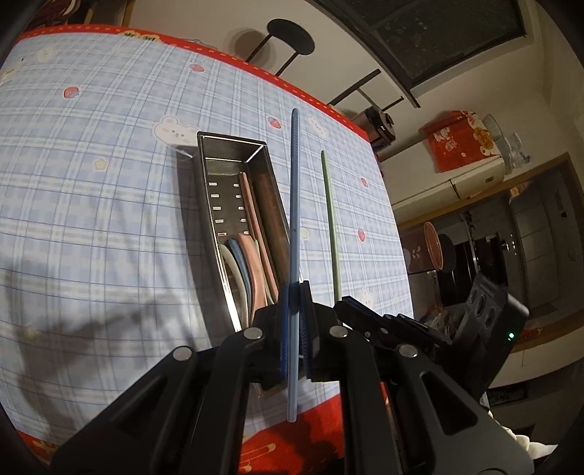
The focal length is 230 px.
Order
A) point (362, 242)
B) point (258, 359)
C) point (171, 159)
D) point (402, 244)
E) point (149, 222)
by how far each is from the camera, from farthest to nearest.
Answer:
point (402, 244)
point (362, 242)
point (171, 159)
point (149, 222)
point (258, 359)

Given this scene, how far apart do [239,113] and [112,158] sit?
0.217 metres

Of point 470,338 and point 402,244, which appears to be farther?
point 402,244

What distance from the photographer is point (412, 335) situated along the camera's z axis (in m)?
0.178

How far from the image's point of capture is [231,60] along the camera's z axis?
0.356 metres

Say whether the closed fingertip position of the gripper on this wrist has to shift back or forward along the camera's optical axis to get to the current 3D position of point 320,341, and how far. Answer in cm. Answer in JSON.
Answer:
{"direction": "back", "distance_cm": 5.3}

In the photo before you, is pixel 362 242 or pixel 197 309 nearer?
pixel 197 309

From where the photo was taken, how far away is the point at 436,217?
6.026 ft

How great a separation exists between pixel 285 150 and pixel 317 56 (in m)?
1.074

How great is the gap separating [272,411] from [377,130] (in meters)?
1.375

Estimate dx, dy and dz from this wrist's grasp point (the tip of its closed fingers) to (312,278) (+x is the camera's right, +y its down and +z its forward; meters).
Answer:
(0.029, 0.028, 0.188)

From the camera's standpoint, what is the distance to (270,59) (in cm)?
95.0

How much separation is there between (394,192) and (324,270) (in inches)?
67.41

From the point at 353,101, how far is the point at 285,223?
4.879ft

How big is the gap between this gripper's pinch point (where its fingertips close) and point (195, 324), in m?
0.128

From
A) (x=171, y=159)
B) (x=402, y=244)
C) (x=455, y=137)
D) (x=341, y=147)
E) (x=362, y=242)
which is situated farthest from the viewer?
(x=455, y=137)

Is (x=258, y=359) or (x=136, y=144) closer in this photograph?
(x=258, y=359)

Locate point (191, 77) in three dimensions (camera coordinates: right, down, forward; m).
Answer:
(-0.166, -0.260, 0.277)

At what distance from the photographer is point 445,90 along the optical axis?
115.9 centimetres

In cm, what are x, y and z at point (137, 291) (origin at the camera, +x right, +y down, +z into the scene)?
(-14.4, 5.3, 16.9)

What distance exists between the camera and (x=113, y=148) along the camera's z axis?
18.0 centimetres

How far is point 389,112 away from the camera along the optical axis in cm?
145.3

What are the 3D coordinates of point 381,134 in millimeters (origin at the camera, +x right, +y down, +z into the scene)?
(534, -596, 1175)

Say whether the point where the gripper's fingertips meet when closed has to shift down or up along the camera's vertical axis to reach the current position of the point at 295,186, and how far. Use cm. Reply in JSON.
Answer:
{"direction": "up", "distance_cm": 6.7}

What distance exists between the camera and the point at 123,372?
5.15 inches

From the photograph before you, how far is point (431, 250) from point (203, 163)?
1.090 m

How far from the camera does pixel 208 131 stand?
276 mm
